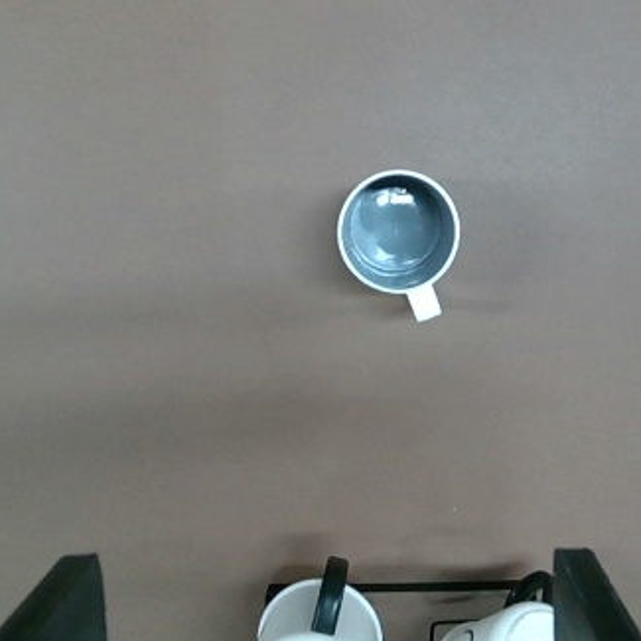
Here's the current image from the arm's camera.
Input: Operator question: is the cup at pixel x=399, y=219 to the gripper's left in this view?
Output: No.
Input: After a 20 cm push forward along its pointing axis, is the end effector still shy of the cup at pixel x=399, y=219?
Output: Yes.
